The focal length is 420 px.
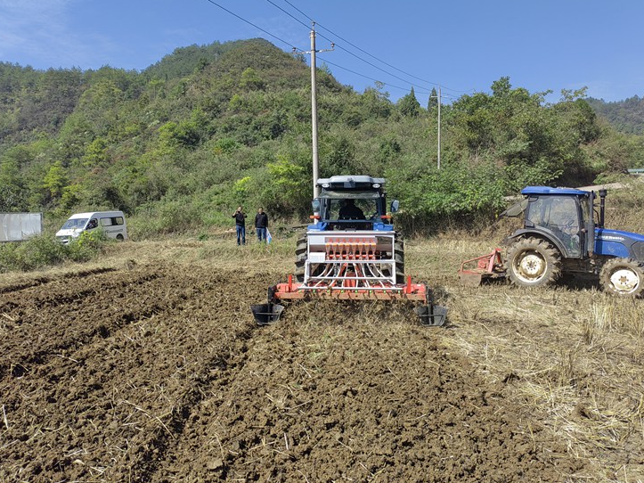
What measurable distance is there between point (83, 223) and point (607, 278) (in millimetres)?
16582

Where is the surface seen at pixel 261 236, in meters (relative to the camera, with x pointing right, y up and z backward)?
(-2.06, 0.17, -14.19)

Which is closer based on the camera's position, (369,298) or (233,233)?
(369,298)

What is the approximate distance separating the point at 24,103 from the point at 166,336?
95769 mm

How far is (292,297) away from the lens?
5.81 metres

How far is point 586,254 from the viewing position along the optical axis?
23.4 feet

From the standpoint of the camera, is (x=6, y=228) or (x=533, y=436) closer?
(x=533, y=436)

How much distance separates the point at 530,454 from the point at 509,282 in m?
5.57

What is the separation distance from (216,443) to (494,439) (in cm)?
199

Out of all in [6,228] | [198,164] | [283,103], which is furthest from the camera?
[283,103]

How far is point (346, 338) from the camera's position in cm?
513

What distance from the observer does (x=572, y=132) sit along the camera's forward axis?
23148 millimetres

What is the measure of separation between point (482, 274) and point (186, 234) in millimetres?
13586

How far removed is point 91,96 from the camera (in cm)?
7427

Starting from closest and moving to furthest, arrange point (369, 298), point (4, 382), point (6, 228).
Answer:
point (4, 382)
point (369, 298)
point (6, 228)

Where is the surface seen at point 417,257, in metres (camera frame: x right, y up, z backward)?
(2.58, -0.44, -11.36)

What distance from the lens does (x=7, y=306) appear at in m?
6.63

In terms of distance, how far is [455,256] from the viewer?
11567 mm

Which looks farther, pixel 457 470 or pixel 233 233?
pixel 233 233

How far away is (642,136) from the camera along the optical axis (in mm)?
43135

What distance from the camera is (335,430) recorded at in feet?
10.5

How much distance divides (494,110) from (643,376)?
2230 cm

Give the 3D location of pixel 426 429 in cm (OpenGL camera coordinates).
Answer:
(78, -141, -317)
